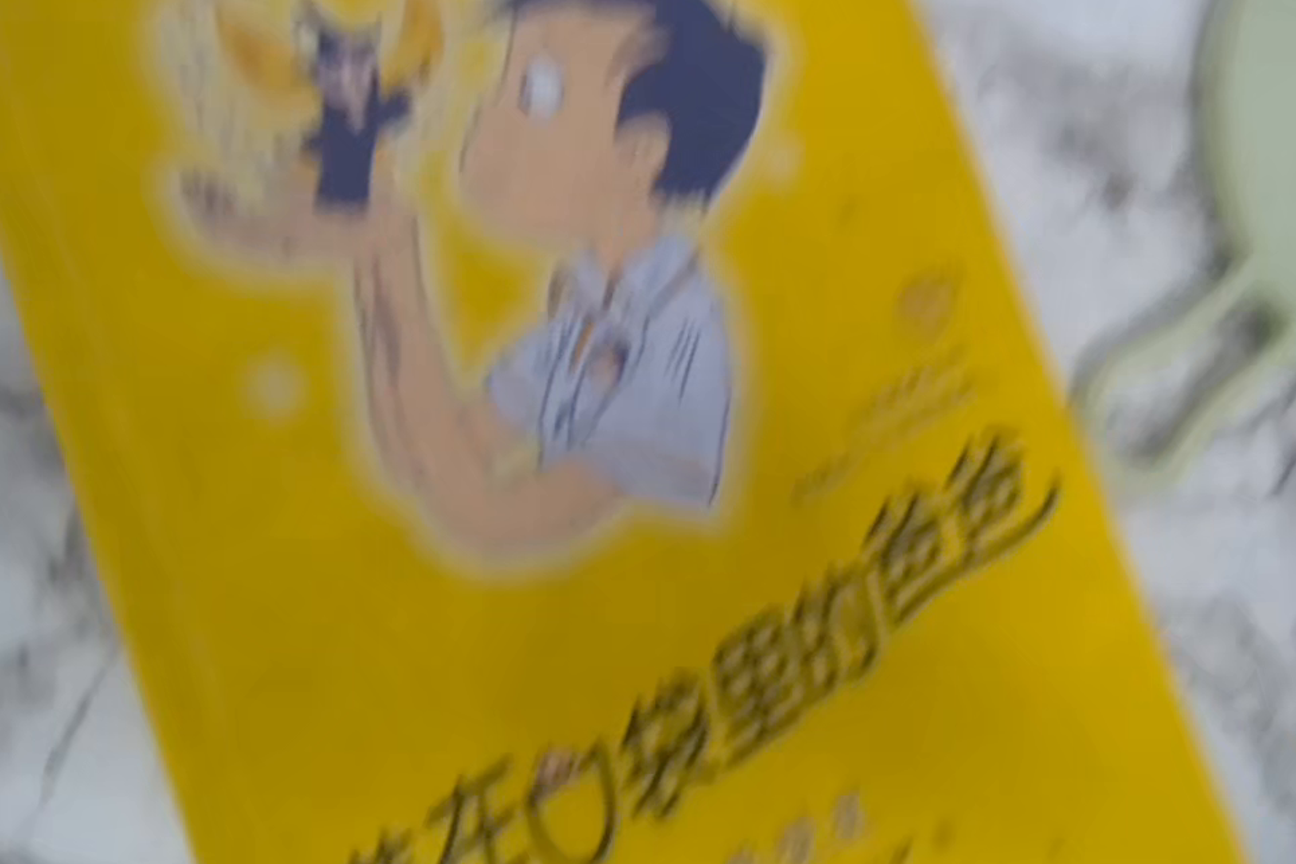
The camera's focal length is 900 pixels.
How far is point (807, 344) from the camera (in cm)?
15.3
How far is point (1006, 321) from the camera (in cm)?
16.3
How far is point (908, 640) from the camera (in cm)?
15.0
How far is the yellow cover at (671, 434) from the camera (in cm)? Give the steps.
Real size ≈ 15.1 cm
Edge pixels: (118, 614), (1027, 320)
Size in pixels = √((1027 - 118)² + (614 - 320)²) = 955 px
Depth = focal length · real size / size in pixels = 900 · 15.1 / 955 = 14.2 cm
